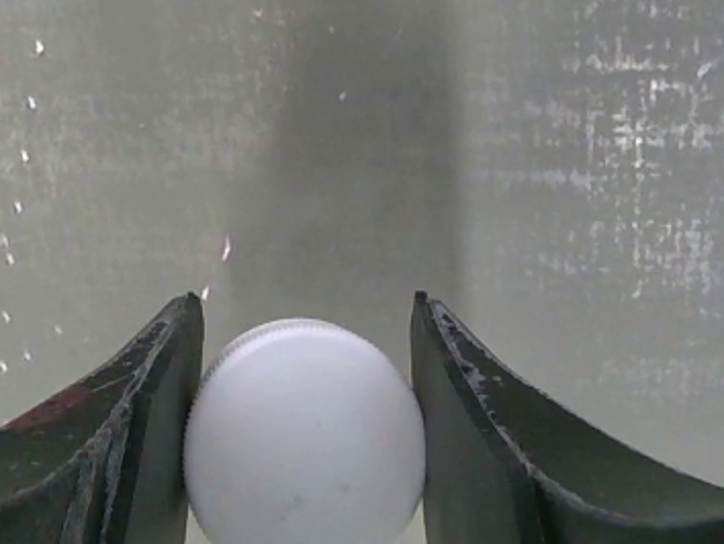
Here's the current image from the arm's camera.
By my estimate, point (528,199) is 16.0 centimeters from the camera.
Measured in 3D, the distance from point (221,217) to point (587,215) is 7.5 centimeters.
The camera is separated from point (215,183) by 16.5 centimeters.
The range from the camera to point (221,217) is 16.7 centimeters.
